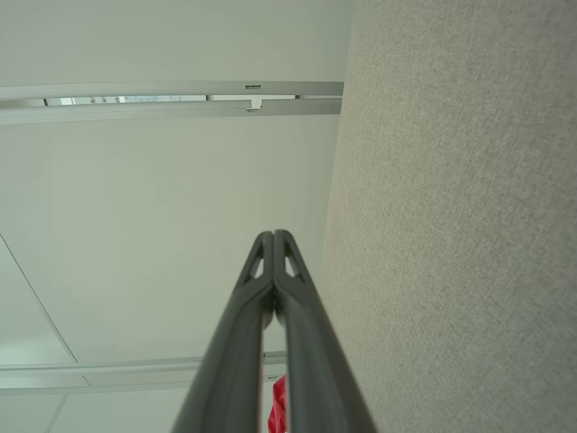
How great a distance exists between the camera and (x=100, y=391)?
1.060 metres

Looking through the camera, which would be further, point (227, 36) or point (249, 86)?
point (249, 86)

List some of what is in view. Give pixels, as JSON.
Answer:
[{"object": "garment", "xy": [279, 408]}]

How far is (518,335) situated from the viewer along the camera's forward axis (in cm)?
15.7

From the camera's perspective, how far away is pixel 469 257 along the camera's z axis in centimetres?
18.4

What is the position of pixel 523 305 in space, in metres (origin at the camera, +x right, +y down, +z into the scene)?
(0.117, 0.044, 0.153)

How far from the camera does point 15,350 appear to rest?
0.981 metres

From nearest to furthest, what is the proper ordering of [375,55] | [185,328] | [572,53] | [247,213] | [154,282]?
[572,53] → [375,55] → [247,213] → [154,282] → [185,328]

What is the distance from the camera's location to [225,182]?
804 mm

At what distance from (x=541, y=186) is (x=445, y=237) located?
0.069 m

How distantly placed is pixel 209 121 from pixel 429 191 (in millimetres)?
618

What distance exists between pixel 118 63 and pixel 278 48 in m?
0.361

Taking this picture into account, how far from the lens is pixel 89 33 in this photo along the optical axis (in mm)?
585

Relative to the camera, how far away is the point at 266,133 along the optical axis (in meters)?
0.748

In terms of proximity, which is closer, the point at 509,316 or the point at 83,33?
the point at 509,316

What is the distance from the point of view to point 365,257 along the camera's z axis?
1.081 feet

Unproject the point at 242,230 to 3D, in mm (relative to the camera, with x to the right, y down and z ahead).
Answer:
(-139, 43, 891)

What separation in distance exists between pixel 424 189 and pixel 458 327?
0.094 metres
